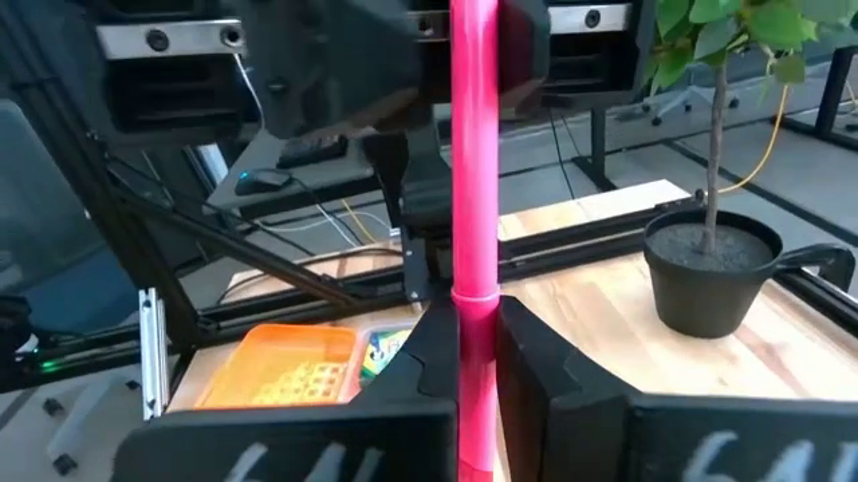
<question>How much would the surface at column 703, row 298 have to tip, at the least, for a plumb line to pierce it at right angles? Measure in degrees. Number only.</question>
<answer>78</answer>
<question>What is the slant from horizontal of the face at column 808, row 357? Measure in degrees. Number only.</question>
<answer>0</answer>
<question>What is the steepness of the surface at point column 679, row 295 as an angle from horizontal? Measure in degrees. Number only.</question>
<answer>78</answer>
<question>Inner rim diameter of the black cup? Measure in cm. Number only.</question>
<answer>11.8</answer>
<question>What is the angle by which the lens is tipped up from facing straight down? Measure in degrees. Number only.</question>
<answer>59</answer>
